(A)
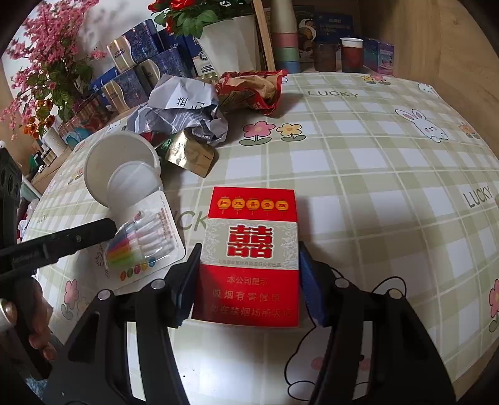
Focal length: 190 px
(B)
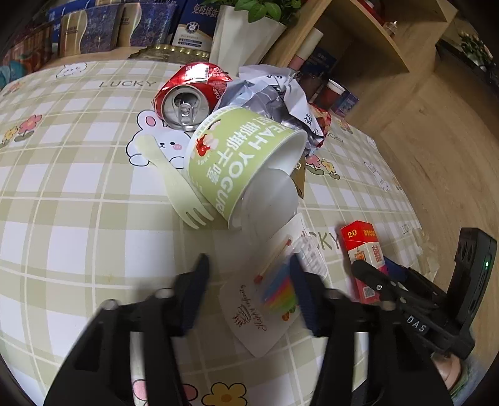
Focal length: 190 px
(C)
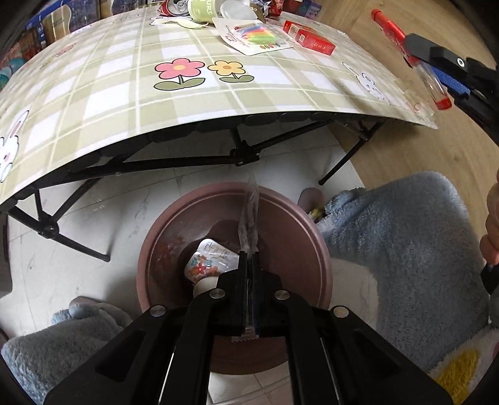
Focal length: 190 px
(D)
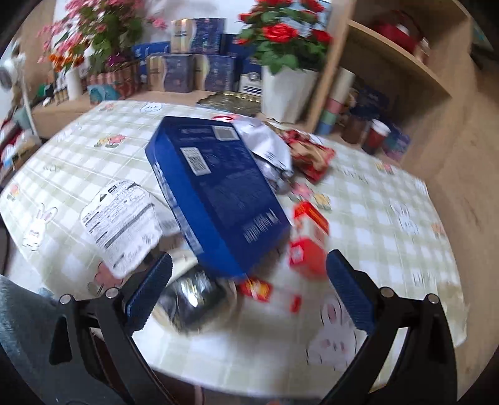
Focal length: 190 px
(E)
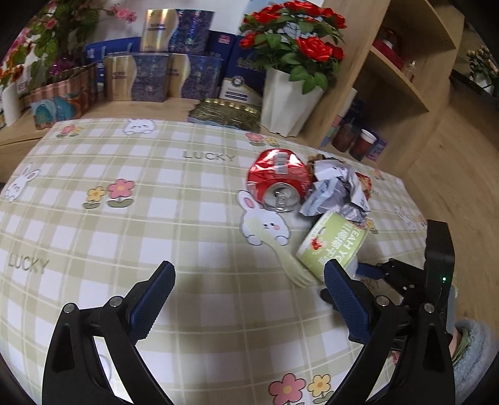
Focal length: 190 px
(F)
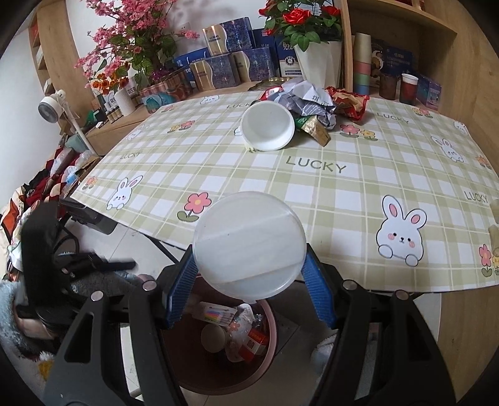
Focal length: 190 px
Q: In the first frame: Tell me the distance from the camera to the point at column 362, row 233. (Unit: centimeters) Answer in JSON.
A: {"result_cm": 12.5}
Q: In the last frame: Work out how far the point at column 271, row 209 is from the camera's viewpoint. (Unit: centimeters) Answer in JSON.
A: {"result_cm": 10.6}
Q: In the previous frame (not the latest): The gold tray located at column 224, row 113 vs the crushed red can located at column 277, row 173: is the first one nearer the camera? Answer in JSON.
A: {"result": false}
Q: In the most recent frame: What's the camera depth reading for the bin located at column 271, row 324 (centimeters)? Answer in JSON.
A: {"result_cm": 27.3}
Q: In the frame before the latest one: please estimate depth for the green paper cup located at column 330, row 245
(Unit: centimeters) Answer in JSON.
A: {"result_cm": 18.2}
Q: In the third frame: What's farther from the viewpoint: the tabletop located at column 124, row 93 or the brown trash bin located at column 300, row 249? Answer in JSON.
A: {"result": "brown trash bin"}
